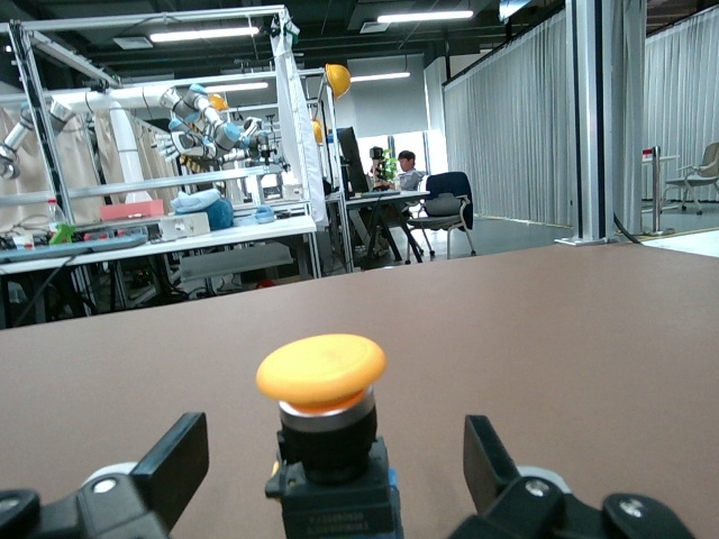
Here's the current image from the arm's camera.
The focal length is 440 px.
- horizontal and vertical fingertip correction for the button at pixel (322, 371): Left 0 millimetres; up 41 millimetres.
